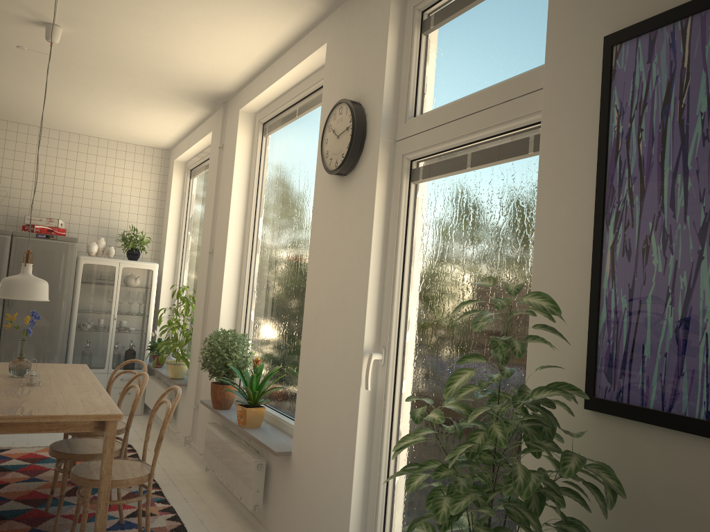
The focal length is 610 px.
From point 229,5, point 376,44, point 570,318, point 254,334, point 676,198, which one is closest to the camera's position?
point 676,198

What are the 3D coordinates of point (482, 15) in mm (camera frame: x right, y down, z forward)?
(491, -950, 2374)

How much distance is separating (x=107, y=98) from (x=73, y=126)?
1.30 m

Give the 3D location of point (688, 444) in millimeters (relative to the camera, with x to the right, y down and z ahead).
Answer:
(740, 406, 1365)

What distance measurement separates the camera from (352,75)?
306cm

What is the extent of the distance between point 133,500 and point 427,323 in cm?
168

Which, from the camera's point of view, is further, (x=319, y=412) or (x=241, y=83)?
(x=241, y=83)

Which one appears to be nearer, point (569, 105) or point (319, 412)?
point (569, 105)

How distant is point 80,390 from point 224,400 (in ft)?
3.75

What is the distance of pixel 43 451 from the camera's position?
4.71 m

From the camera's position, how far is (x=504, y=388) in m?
2.06

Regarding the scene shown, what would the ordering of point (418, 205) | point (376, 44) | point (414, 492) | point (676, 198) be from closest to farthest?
point (676, 198)
point (414, 492)
point (418, 205)
point (376, 44)

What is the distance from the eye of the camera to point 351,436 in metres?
2.69

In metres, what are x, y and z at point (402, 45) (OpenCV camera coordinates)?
(0.22, -0.99, 2.81)

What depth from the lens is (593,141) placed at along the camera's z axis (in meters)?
1.68

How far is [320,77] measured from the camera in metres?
3.76

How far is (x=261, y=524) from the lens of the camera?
348 cm

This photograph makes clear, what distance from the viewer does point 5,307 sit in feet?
18.9

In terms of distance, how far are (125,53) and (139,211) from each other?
291 centimetres

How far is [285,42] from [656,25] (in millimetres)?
2672

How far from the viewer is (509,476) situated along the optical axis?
1.32 metres

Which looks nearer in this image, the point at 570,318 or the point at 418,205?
the point at 570,318

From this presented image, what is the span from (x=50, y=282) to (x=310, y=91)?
3.56 meters
